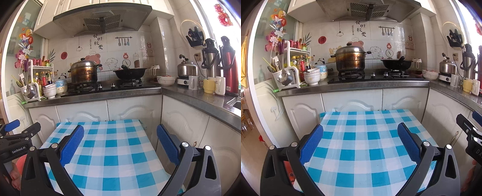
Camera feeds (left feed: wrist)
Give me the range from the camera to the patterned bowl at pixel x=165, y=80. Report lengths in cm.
Approximately 65.9 cm.
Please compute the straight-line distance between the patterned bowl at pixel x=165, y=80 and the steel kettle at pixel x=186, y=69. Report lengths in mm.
Approximately 214 mm.
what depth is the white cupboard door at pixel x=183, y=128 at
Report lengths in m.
Approximately 0.417 m.
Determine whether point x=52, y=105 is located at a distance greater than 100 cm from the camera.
No.
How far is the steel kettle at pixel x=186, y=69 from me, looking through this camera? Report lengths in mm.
Approximately 581 mm.
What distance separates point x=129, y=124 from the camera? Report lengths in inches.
Approximately 23.2 in.
